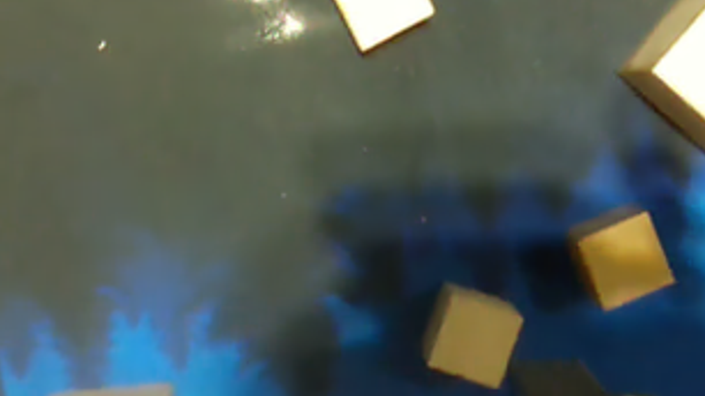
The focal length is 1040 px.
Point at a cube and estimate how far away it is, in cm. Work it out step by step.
Location: (475, 328)
Endpoints: (432, 322), (513, 349)
Size in pixels = sqrt((513 - 432)^2 + (349 - 322)^2) = 85 px
True size ≈ 3.3 cm
Depth = focal length * true size / size in pixels = 1040 * 3.3 / 85 = 40.4 cm
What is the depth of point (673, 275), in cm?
43.7
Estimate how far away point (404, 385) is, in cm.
43.3
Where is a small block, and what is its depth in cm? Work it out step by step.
Location: (623, 265)
Endpoints: (604, 218), (636, 297)
Size in pixels = sqrt((636 - 604)^2 + (297 - 218)^2) = 85 px
True size ≈ 3.3 cm
Depth = focal length * true size / size in pixels = 1040 * 3.3 / 85 = 40.4 cm
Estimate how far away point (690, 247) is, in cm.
43.6
